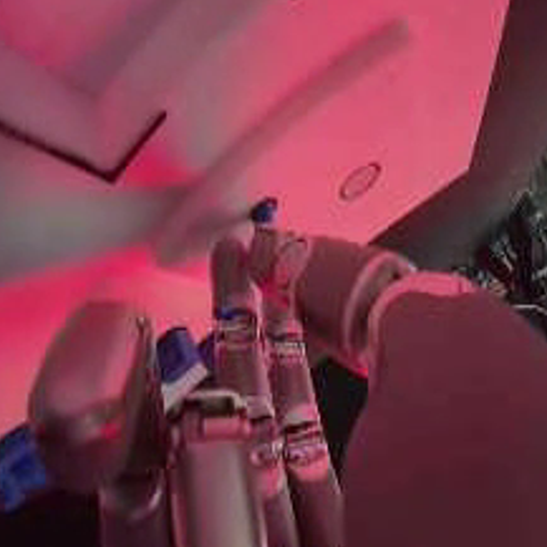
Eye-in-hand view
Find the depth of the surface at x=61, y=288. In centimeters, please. Approximately 11.3 cm.
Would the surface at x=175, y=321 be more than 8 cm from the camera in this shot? Yes.
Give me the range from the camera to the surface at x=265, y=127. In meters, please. Approximately 0.109 m.
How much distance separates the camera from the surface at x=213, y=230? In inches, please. Approximately 5.4 in.
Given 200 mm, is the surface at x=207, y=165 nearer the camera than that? Yes.
